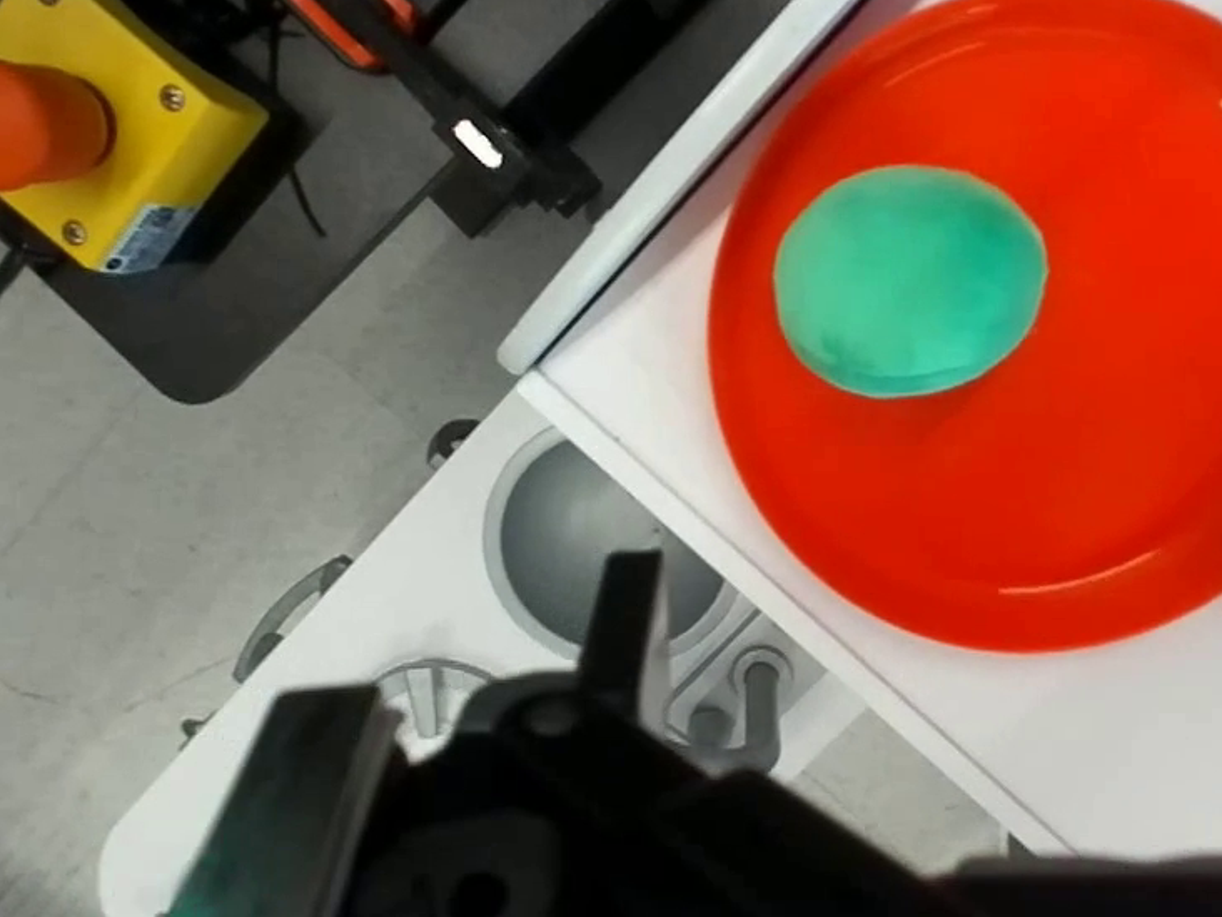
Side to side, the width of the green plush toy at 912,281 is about 6.7 centimeters.
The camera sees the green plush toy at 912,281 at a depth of 29.2 centimeters.
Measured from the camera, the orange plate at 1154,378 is 35.2 centimeters away.
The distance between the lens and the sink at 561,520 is 77.7 centimeters.
